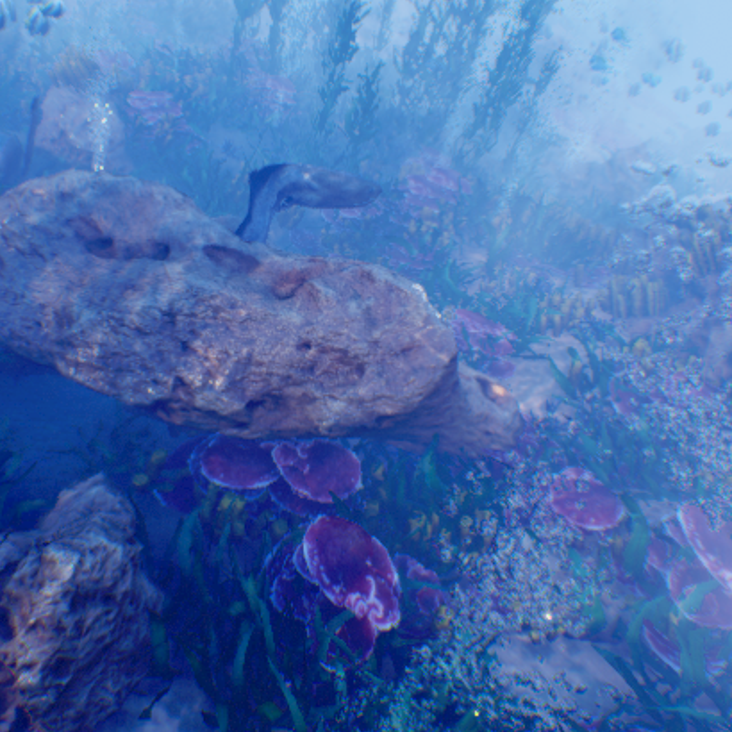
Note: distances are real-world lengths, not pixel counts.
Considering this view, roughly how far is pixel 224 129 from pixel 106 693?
12.4m

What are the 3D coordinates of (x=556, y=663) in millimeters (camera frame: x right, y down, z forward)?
(1686, 2656, 5932)

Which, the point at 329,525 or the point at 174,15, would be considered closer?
the point at 329,525

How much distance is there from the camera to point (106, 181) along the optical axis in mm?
6511

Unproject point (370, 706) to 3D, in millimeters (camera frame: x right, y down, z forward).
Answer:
(-11, 2323, 4394)

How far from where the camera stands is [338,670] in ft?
15.5

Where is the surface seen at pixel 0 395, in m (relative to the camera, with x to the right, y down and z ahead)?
(-4.31, 0.33, 6.38)

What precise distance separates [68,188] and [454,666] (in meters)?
6.27

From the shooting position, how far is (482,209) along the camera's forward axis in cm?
1258

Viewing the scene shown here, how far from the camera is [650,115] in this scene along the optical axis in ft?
128

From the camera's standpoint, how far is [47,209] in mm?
6148

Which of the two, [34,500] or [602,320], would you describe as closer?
[34,500]

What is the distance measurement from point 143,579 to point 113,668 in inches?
27.1

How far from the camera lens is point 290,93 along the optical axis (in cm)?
1413

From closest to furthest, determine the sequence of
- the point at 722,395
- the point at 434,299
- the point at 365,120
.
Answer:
the point at 722,395 → the point at 434,299 → the point at 365,120

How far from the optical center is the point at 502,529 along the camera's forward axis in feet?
22.1

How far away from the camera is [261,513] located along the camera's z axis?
6.32 meters

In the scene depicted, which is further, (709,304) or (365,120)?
(365,120)

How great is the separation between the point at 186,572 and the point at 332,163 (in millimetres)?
10286

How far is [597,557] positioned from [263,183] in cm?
626

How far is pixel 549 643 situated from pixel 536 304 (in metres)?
6.45

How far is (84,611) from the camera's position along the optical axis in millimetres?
3805

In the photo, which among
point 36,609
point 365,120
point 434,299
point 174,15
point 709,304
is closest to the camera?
point 36,609
